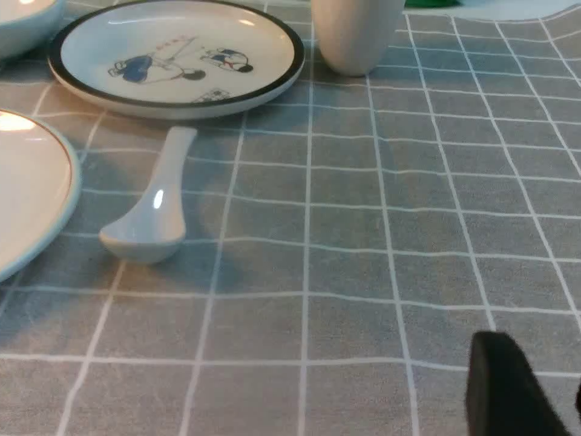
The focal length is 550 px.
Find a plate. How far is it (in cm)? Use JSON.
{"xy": [169, 59], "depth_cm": 45.4}
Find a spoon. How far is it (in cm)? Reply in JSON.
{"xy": [144, 235], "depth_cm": 28.7}
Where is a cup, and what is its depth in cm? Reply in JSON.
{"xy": [354, 23], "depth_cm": 43.4}
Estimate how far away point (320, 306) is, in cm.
28.6
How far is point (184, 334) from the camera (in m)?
0.27
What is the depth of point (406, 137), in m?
0.42
